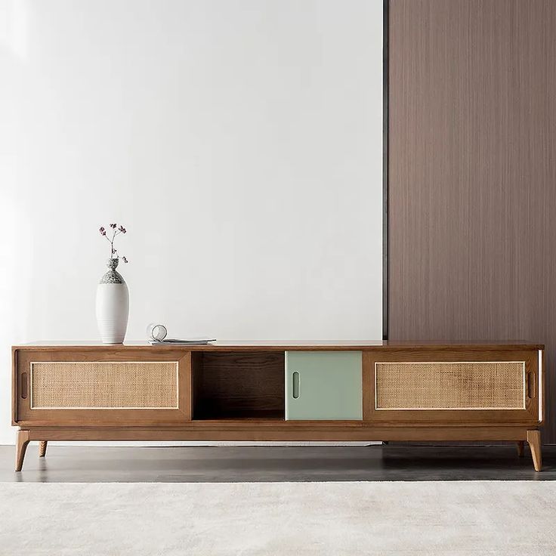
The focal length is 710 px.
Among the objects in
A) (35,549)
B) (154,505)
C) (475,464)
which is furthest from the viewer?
(475,464)

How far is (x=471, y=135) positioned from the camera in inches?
137

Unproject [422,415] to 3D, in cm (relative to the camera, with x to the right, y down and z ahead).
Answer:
(59, 56, 291)

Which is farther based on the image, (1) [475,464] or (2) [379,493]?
(1) [475,464]

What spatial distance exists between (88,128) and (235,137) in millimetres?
726

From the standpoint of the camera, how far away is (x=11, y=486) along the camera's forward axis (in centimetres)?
267

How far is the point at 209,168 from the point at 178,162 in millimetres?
155

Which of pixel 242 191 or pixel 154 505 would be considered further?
pixel 242 191

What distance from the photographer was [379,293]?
11.4 feet

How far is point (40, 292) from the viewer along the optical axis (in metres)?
3.50

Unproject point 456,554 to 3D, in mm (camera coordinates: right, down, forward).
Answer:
(491, 762, 1963)

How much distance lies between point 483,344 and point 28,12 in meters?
2.68

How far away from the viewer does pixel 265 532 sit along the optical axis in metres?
2.15

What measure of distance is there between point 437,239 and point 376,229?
30 centimetres

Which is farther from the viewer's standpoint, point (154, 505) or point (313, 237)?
point (313, 237)

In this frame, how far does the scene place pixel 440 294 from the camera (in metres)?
3.47

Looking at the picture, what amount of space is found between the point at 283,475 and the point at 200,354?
2.13 ft

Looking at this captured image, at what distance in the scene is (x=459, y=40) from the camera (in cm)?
349

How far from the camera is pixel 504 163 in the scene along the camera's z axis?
347 centimetres

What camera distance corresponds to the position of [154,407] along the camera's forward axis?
2922 mm

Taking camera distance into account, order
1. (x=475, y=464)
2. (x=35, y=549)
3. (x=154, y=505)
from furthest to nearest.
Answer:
(x=475, y=464), (x=154, y=505), (x=35, y=549)

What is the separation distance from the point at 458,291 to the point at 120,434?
1.72 meters

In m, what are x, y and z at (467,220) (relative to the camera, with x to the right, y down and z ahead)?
(0.92, -0.28, 3.47)
